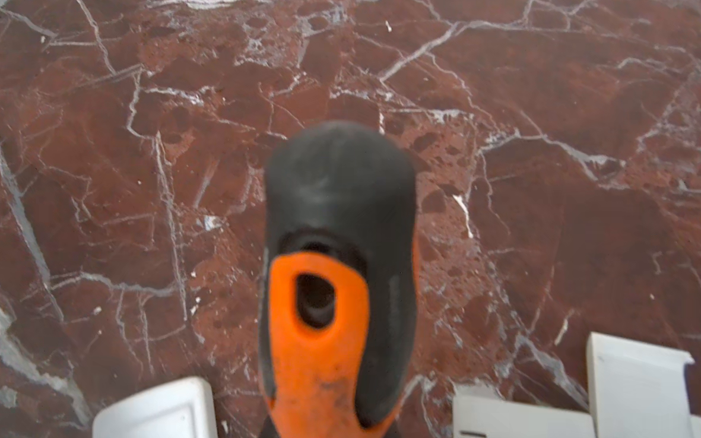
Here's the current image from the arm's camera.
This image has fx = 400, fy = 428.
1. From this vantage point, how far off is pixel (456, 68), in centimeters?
approx. 29.3 centimeters
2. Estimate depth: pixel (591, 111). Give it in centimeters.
approx. 26.6 centimeters
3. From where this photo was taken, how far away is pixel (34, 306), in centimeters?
approx. 23.0 centimeters
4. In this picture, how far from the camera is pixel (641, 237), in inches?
approx. 8.9 inches
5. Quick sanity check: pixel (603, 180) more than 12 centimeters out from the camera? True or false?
true
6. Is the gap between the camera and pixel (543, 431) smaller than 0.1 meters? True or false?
false
